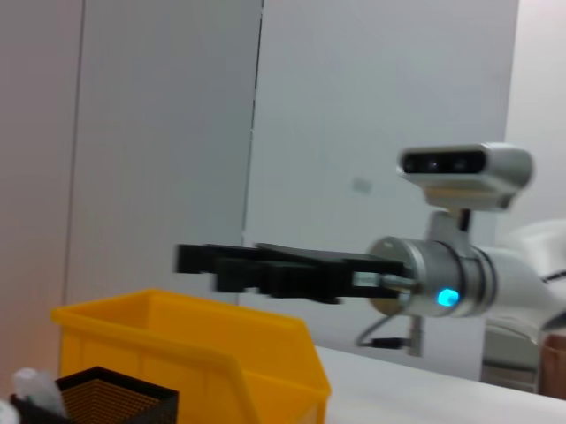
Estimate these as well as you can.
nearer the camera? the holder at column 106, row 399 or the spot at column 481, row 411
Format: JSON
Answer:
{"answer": "holder at column 106, row 399"}
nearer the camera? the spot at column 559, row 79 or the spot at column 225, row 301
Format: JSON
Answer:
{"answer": "spot at column 225, row 301"}
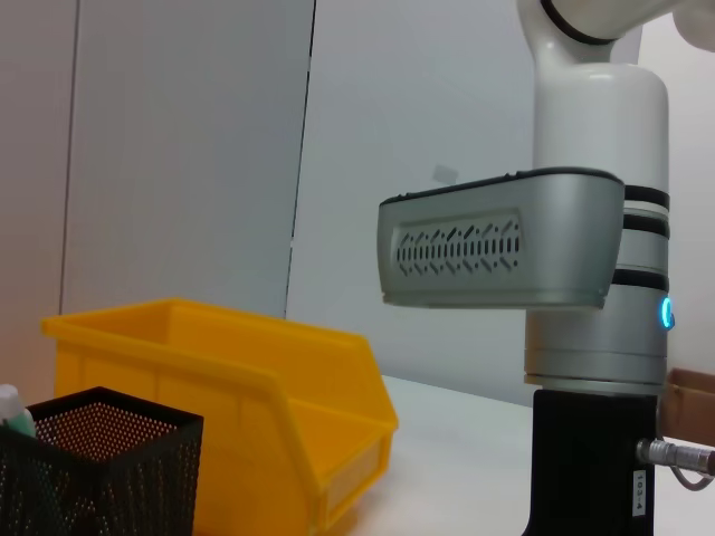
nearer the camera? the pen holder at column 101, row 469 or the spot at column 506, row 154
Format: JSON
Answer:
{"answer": "pen holder at column 101, row 469"}
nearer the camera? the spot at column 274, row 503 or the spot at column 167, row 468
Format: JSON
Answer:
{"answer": "spot at column 167, row 468"}
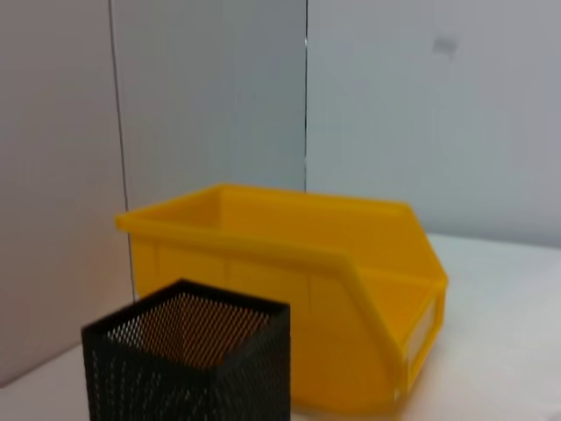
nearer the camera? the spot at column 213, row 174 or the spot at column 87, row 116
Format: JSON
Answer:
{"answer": "spot at column 87, row 116"}
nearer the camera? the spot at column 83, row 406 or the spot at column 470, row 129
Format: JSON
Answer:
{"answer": "spot at column 83, row 406"}
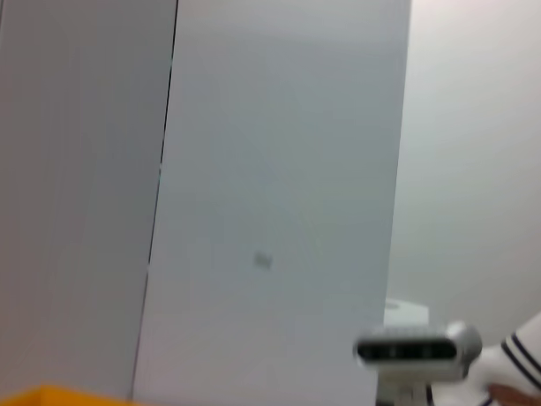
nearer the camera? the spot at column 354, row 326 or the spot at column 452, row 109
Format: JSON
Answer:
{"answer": "spot at column 354, row 326"}
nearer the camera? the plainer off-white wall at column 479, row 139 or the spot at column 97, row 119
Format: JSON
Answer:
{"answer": "spot at column 97, row 119"}
